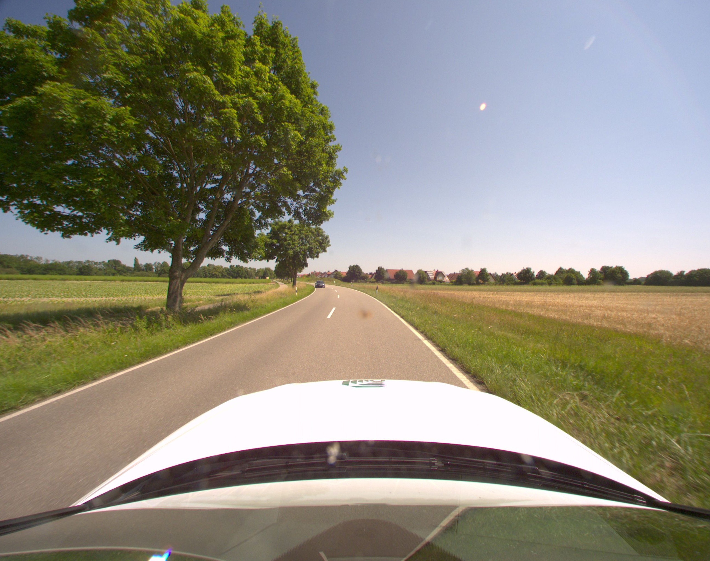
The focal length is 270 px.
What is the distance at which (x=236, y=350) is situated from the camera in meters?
5.82

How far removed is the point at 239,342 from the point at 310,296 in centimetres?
1936

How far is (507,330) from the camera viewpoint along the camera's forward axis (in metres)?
8.08

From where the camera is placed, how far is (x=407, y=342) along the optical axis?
6403mm

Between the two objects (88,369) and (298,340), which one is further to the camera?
(298,340)

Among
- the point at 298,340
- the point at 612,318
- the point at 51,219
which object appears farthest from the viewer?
the point at 612,318

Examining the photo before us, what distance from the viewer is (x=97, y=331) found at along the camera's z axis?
7088mm

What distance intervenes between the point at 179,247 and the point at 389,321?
8.80 metres

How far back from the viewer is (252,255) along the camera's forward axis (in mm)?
16303

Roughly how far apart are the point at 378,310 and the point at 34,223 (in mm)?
11894

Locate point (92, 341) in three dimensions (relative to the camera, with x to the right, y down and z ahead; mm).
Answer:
(-6423, 1475, 6378)

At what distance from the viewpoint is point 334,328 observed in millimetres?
8416

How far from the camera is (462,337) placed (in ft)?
19.7

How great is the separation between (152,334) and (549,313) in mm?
17624

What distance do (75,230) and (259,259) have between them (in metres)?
9.29

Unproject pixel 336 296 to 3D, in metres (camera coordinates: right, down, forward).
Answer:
(-2.11, 1.60, 24.09)

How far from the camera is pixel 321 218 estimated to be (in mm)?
14586

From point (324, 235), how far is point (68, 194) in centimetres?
3361

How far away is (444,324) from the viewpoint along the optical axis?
766cm

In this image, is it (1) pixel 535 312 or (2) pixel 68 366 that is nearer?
(2) pixel 68 366

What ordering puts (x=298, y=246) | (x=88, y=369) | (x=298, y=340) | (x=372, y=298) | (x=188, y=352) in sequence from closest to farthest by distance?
1. (x=88, y=369)
2. (x=188, y=352)
3. (x=298, y=340)
4. (x=372, y=298)
5. (x=298, y=246)

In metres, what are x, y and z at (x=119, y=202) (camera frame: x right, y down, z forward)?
(-6.43, -2.01, 7.09)

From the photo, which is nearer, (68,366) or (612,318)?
(68,366)
